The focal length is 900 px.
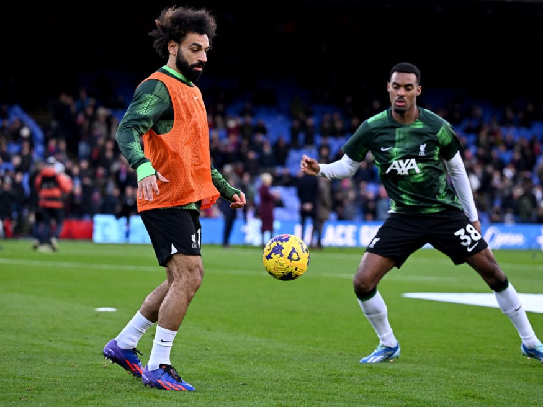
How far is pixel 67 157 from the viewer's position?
106 feet

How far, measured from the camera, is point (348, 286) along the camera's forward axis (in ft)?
48.1

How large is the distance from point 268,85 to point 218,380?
34644 mm

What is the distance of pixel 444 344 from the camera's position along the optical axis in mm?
8498

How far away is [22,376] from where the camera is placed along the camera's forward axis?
6.29m

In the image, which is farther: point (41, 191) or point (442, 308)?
point (41, 191)

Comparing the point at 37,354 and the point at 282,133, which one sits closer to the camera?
the point at 37,354

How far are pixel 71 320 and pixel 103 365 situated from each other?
111 inches

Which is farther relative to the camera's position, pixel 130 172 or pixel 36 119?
pixel 36 119

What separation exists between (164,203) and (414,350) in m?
3.25

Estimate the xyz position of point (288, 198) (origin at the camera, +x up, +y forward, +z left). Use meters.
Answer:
(0.18, 34.49, -0.67)

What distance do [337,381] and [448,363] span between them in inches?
54.9

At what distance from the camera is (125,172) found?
100ft

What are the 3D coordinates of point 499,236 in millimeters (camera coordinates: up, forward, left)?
(-1176, 32387, -8240)

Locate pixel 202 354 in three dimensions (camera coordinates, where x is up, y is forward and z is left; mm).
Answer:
(-1273, 7605, 580)

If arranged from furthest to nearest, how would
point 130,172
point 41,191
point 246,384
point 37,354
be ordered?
point 130,172 > point 41,191 > point 37,354 > point 246,384

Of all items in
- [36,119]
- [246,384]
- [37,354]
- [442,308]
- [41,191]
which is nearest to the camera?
[246,384]

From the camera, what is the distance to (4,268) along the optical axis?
54.0 ft

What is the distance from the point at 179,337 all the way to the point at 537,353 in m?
3.29

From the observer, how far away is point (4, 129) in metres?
32.0

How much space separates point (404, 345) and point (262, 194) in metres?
18.0

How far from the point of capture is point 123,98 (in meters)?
37.3

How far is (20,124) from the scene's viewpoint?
3205cm
